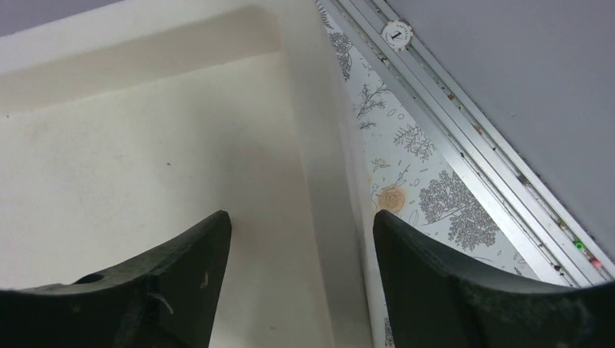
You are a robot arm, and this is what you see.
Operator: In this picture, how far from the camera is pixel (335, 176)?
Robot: 11.8 centimeters
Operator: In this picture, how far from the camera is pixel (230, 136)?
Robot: 14.9 centimeters
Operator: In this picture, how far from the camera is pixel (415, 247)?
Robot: 9.7 centimeters
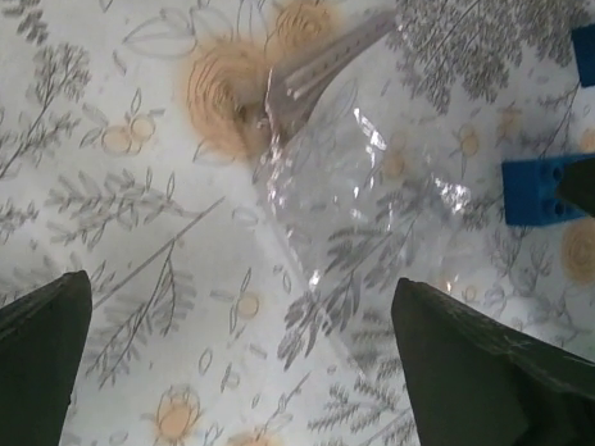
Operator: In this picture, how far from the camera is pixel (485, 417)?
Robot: 9.6 centimeters
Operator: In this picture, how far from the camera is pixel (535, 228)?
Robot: 29.4 centimeters
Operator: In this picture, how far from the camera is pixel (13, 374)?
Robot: 9.8 centimeters
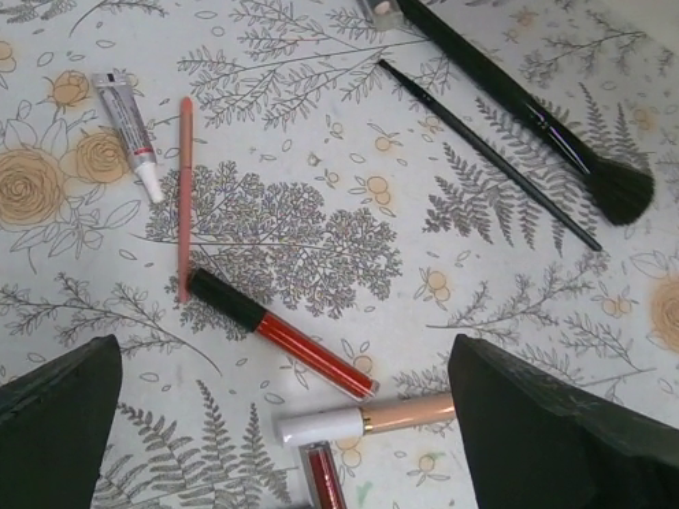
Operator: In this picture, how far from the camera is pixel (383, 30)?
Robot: 34.5 centimeters
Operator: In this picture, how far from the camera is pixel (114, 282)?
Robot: 27.2 centimeters
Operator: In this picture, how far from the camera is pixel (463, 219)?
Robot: 33.1 centimeters
